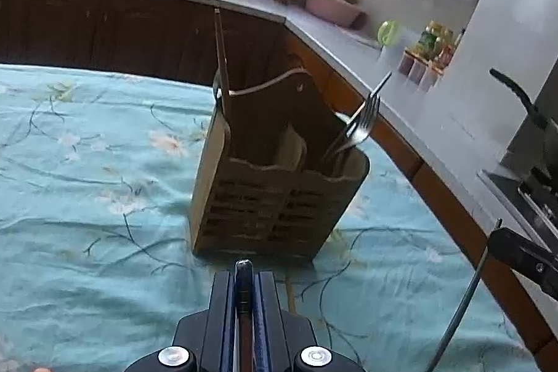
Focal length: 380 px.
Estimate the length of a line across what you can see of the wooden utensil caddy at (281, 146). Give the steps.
True size ≈ 18.8 cm
Edge pixels: (276, 254), (285, 74)
Size in pixels = √((285 − 276)² + (254 − 74)²) = 180 px
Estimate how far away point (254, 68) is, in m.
1.516
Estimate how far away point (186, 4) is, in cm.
128.2
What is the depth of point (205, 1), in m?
1.291
